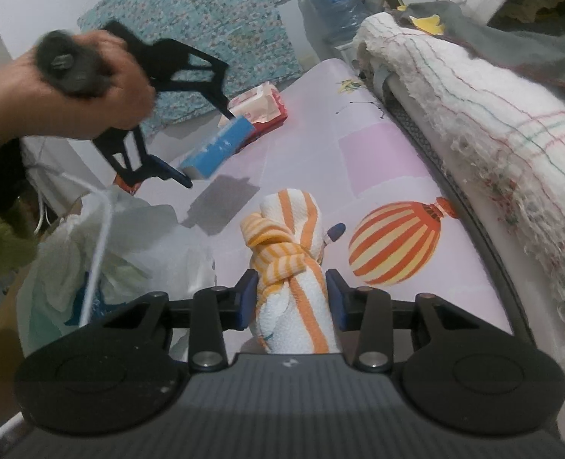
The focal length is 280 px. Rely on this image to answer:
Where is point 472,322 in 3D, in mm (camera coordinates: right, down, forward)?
(55, 28, 66)

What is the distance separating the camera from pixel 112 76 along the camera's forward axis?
0.133 m

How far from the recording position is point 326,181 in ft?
0.828

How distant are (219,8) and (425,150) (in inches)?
61.76

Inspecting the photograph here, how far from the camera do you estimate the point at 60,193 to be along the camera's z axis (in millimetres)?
1225

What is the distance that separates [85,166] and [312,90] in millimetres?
1379

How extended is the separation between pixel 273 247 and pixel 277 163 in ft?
0.702

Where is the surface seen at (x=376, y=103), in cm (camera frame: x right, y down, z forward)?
(11.5, -15.3, 30.9)

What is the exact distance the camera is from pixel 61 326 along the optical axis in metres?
0.160

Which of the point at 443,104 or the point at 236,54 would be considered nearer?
the point at 443,104

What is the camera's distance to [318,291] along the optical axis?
0.400 ft

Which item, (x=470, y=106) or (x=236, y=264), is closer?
(x=470, y=106)

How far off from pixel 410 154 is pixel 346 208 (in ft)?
0.257

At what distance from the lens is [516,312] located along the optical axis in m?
0.108

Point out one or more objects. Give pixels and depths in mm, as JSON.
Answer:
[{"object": "folded blanket", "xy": [494, 131], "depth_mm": 128}, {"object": "knotted orange-striped towel", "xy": [290, 267], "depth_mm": 124}]

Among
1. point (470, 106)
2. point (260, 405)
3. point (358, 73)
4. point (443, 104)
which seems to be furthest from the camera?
point (358, 73)

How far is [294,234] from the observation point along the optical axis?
0.469 ft

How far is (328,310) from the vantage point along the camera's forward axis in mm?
119
